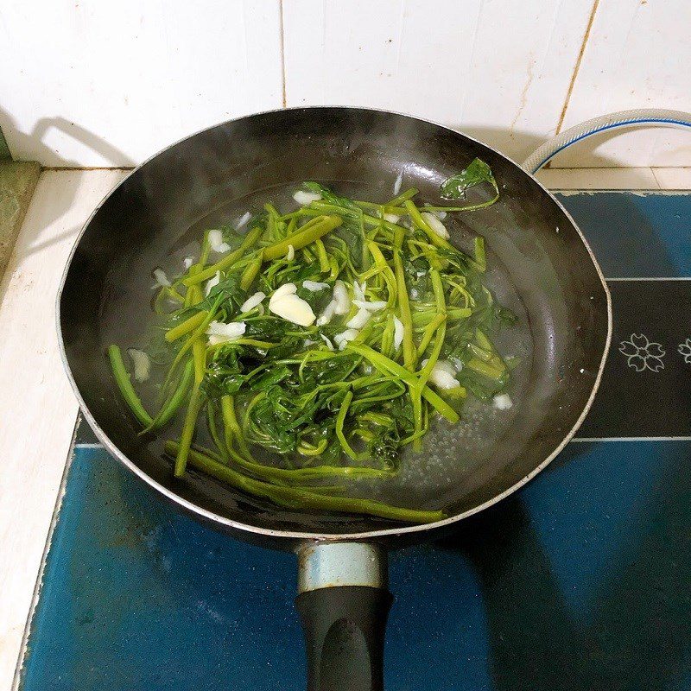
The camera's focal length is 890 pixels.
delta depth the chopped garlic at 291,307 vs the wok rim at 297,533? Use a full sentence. The camera's distance to the chopped garlic at 291,307 is greater than its distance to the wok rim at 297,533 by 10.3 centimeters.
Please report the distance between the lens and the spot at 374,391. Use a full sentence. The spot at 374,391 has a depth from the camera of 47.1 centimeters.
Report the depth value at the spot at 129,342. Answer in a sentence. The distance between the camera and the spot at 129,342 comes out to 48.5 centimeters.
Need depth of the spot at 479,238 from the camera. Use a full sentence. The camera sees the spot at 479,238 at a depth of 53.4 centimeters.
